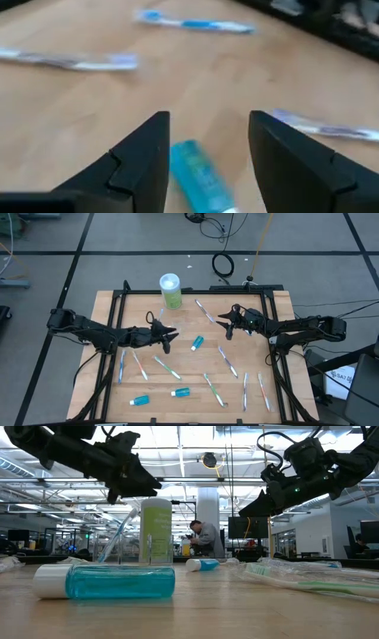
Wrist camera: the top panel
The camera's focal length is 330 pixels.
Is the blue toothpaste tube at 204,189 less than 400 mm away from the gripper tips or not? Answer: Yes
